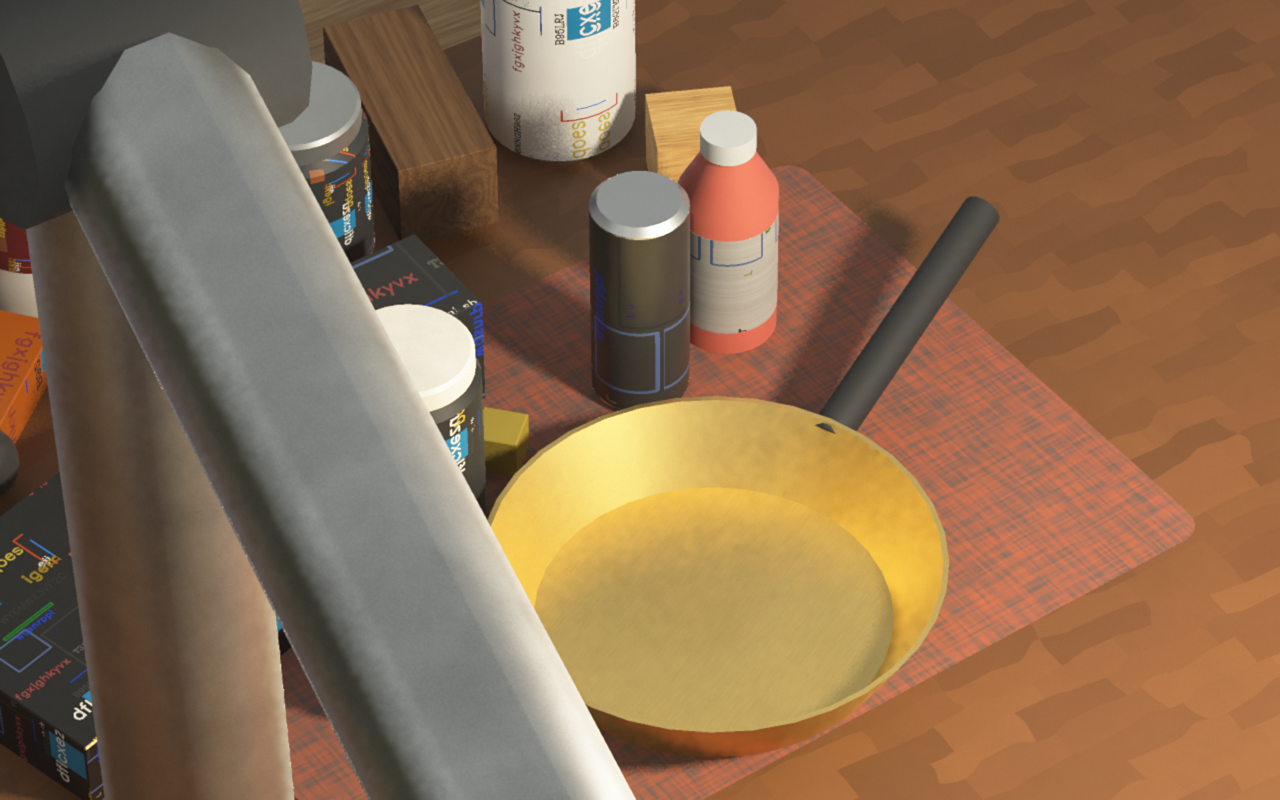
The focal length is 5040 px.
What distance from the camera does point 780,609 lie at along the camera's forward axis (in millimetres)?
2604

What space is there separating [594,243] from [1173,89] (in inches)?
17.11

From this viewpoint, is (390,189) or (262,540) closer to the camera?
(262,540)

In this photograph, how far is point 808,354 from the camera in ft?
9.019

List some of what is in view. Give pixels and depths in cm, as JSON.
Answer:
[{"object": "block", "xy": [417, 125], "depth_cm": 280.3}, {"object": "can", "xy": [639, 289], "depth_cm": 264.8}]

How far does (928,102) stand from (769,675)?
0.465 meters

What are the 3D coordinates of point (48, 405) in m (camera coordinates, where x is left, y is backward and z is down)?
(0.320, -2.723, 0.003)

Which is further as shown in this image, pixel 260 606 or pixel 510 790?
pixel 260 606

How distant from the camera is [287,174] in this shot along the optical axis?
73.49 inches

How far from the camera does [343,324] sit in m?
1.822

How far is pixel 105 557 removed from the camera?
2.067 metres

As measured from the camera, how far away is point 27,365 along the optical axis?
270.4 centimetres

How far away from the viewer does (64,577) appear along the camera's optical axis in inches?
101.12

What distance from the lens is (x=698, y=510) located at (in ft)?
8.717

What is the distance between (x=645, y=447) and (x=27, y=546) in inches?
12.97

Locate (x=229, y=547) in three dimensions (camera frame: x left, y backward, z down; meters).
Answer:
(0.169, -2.070, 0.061)

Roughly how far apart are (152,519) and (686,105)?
2.761 ft
